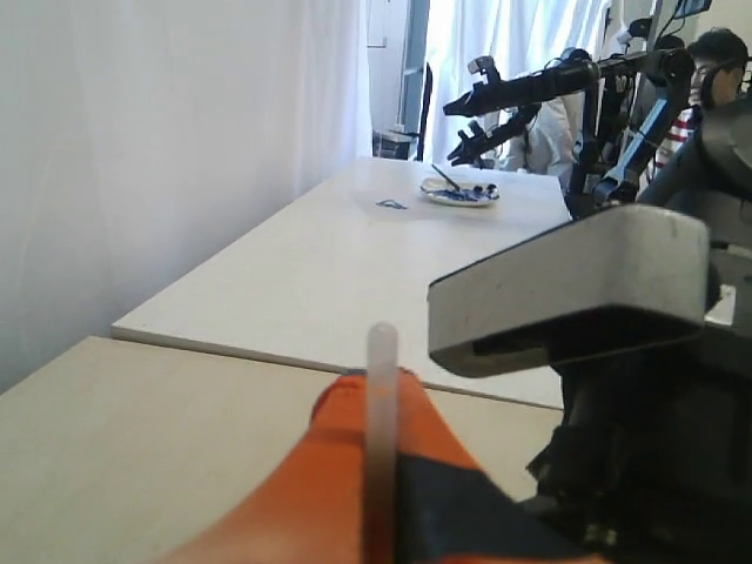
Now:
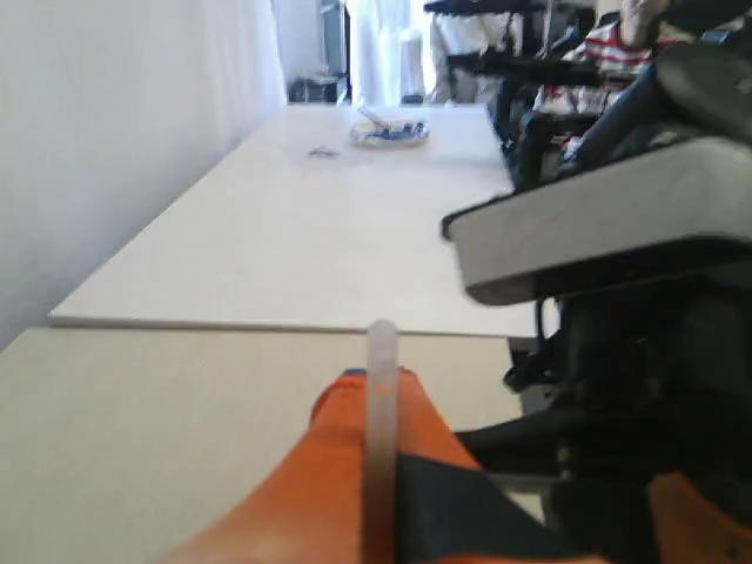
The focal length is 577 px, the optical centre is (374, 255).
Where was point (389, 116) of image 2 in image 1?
[461, 176]
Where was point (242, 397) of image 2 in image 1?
[285, 431]
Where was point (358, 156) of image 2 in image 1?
[426, 211]
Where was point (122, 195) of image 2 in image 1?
[197, 222]
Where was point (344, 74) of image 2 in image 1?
[418, 135]
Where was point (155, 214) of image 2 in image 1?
[225, 244]
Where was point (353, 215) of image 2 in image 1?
[414, 266]
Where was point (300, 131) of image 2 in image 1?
[371, 181]
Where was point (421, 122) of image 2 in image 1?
[492, 185]
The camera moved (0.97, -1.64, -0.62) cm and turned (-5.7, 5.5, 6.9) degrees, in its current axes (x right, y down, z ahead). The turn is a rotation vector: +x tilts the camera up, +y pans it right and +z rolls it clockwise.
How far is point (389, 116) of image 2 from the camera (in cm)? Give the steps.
In image 1: (461, 176)
Lens distortion: small
With the camera's turn undone = (461, 176) rotated by (5.7, -5.5, -6.9) degrees = (393, 111)
Parallax in y = 111 - 116 = -5 px, too small to triangulate
Depth: about 199.3 cm
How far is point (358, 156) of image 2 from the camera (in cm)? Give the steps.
In image 1: (426, 211)
Lens distortion: small
With the camera's turn undone = (426, 211) rotated by (5.7, -5.5, -6.9) degrees = (362, 150)
Parallax in y = 150 - 156 = -6 px, too small to triangulate
Depth: about 160.7 cm
